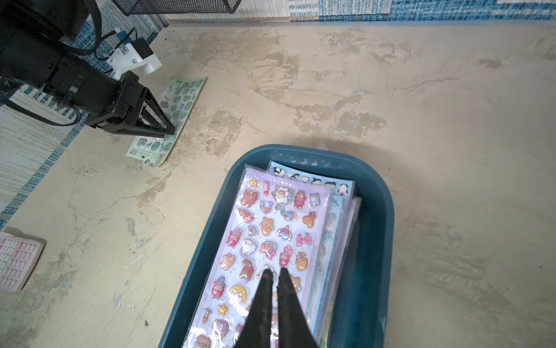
how far the lilac sheet located at (271, 228) from the storage box located at (373, 241)
Report lengths in centimeters. Return JSON.
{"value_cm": 10.1}
The surface at (152, 163) is how far from the table located at (331, 90) in centimeters? Return JSON.
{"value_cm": 33.4}
What is the distance between the camera and the lilac sheet located at (271, 228) in centimeters? Return JSON.
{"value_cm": 20.6}
